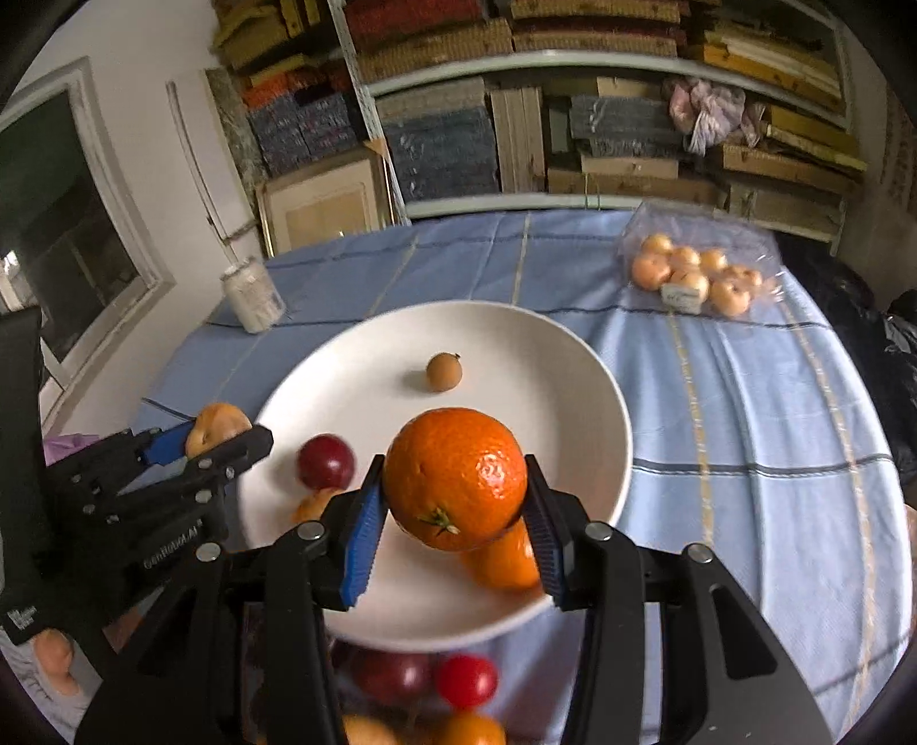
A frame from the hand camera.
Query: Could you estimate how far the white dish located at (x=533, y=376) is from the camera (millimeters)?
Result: 259 millimeters
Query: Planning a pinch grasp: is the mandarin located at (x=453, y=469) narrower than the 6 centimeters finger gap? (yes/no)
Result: yes
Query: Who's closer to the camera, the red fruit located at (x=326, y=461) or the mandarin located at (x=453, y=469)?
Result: the mandarin
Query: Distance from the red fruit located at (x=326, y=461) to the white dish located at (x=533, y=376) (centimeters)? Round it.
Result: 16 centimeters
